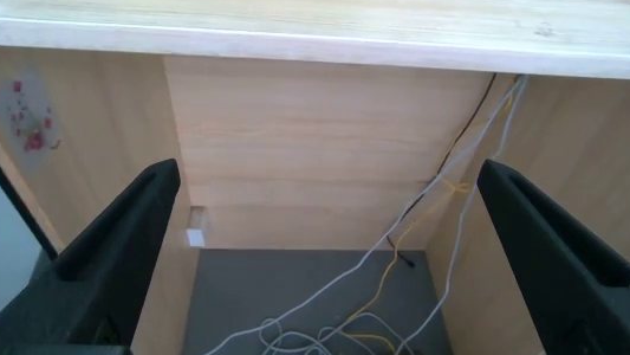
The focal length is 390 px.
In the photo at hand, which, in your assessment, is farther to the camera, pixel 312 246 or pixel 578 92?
pixel 312 246

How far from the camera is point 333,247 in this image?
1.313 m

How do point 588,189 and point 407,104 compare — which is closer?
point 588,189

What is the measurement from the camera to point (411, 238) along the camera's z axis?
1290 millimetres

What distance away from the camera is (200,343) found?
3.564ft

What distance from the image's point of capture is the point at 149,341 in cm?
77.8

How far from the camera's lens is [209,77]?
84.2 centimetres

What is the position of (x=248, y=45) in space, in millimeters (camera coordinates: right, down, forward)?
(-37, -73, 220)

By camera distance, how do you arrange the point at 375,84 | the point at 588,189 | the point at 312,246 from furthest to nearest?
the point at 312,246
the point at 375,84
the point at 588,189

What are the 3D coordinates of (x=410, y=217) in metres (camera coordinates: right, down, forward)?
(0.294, 0.122, 1.214)

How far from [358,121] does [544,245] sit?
2.832ft

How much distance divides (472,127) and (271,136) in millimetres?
489

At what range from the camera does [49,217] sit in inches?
16.39

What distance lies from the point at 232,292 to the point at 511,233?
1166mm

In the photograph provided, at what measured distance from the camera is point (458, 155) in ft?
3.407

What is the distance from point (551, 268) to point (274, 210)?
1081 mm

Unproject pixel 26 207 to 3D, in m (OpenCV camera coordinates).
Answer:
(-0.287, 0.030, 0.384)

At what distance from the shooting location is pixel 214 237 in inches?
48.67

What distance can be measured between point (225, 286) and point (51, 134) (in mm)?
870

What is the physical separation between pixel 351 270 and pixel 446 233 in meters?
0.313

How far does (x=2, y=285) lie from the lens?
1.050m

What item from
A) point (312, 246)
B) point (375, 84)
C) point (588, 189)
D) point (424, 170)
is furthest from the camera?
point (312, 246)
